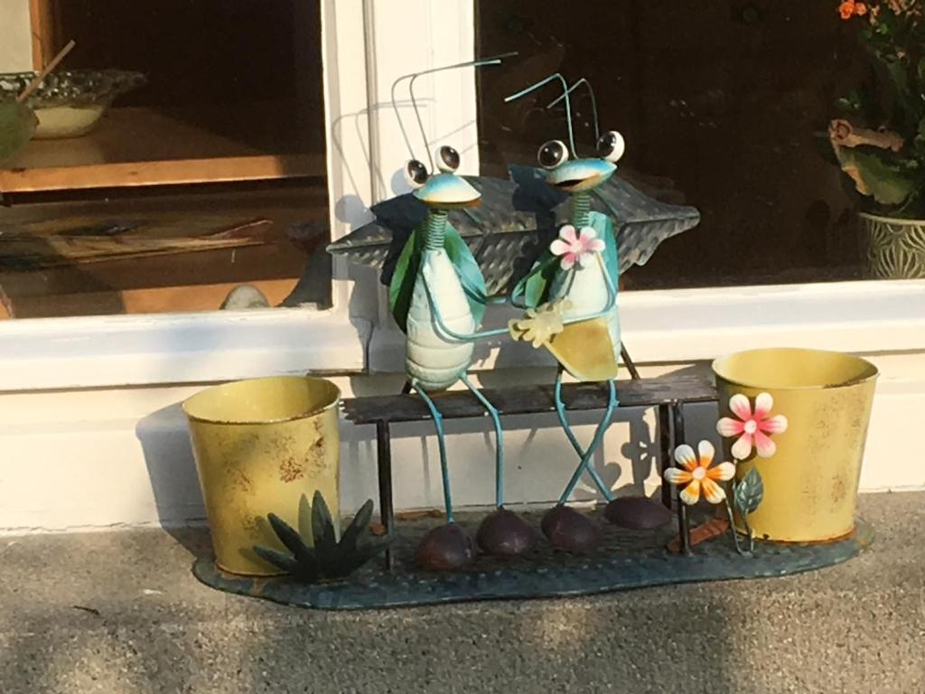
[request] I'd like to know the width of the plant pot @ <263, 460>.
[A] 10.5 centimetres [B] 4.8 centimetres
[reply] A
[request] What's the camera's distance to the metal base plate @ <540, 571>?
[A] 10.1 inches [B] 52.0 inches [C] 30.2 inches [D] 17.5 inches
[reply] B
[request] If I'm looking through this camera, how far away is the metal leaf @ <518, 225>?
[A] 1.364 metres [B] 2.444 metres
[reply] A
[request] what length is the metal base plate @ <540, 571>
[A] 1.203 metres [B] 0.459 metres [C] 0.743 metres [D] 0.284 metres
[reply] B
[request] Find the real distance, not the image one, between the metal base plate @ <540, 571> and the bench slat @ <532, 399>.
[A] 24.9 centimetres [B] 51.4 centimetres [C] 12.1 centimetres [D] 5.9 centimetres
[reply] C
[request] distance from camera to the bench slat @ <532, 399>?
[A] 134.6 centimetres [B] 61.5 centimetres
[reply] A
